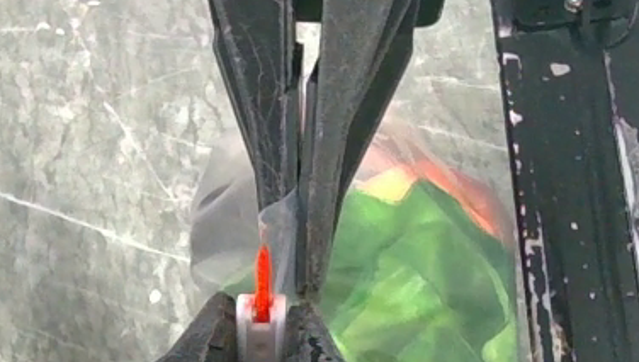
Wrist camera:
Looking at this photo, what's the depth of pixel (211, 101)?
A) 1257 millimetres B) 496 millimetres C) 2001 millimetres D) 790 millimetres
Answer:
B)
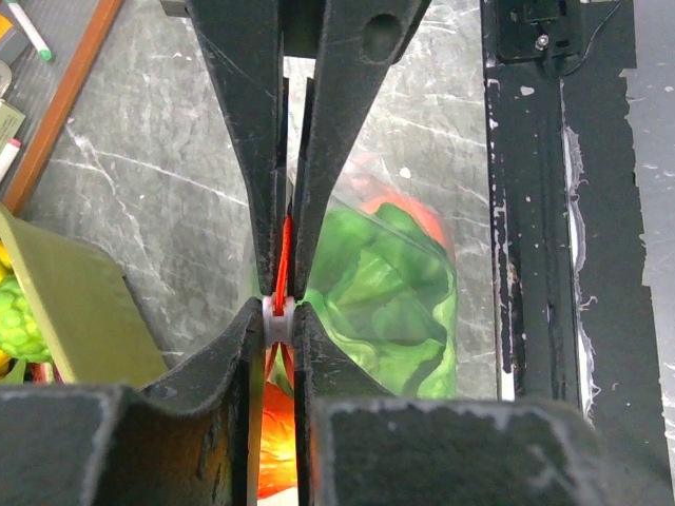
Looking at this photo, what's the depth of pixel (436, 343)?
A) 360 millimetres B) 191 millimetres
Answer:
B)
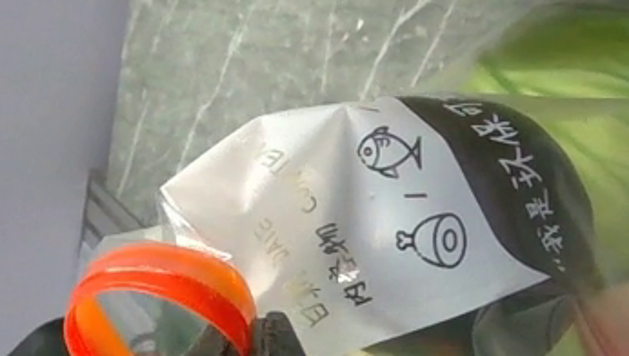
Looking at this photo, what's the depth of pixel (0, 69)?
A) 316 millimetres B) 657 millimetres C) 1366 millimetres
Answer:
B)
